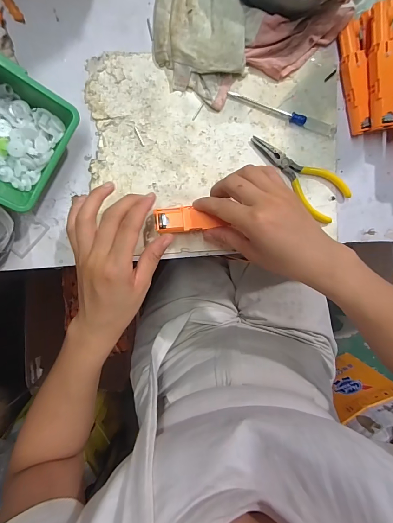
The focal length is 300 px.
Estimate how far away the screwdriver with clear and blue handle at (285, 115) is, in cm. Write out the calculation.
Edge pixels: (227, 93), (334, 132)
Real span across the line of sight ~ 12.6 cm
Span in the image = sqrt((334 - 227)**2 + (132 - 93)**2) = 114 px
Depth = focal length * real span / span in the image = 300 * 12.6 / 114 = 33.2 cm
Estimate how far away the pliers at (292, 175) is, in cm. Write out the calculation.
Edge pixels: (254, 135), (328, 224)
Real span across the line of sight ~ 13.1 cm
Span in the image = sqrt((328 - 254)**2 + (224 - 135)**2) = 116 px
Depth = focal length * real span / span in the image = 300 * 13.1 / 116 = 33.9 cm
